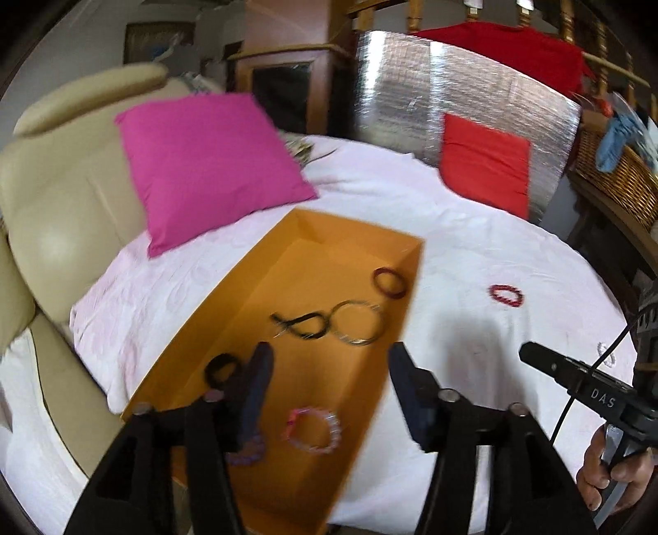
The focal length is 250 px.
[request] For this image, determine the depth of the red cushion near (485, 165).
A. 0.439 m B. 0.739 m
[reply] B.
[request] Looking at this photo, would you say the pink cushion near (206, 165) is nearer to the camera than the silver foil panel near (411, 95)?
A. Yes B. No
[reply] A.
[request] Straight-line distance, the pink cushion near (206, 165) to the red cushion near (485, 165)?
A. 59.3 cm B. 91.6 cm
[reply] B.
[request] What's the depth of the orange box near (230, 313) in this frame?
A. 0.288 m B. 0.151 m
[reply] A.
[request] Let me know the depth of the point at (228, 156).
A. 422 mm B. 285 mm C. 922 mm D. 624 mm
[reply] A.
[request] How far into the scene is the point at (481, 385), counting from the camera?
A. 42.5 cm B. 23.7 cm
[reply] B.
